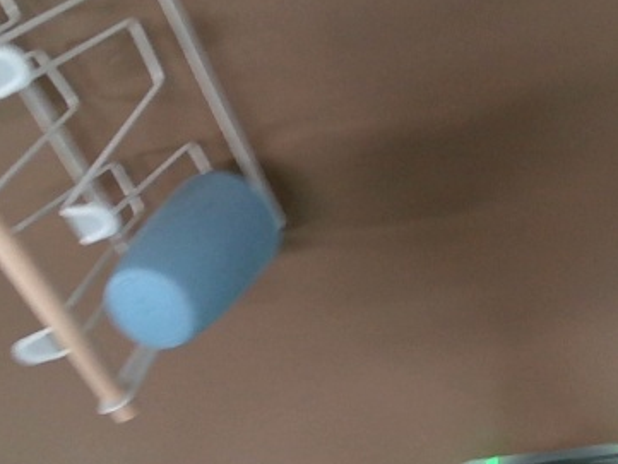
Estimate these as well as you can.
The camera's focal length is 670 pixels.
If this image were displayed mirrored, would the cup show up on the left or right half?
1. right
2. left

1.

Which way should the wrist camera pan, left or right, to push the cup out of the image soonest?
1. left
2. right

2.

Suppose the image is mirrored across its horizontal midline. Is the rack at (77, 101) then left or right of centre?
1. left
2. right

1.

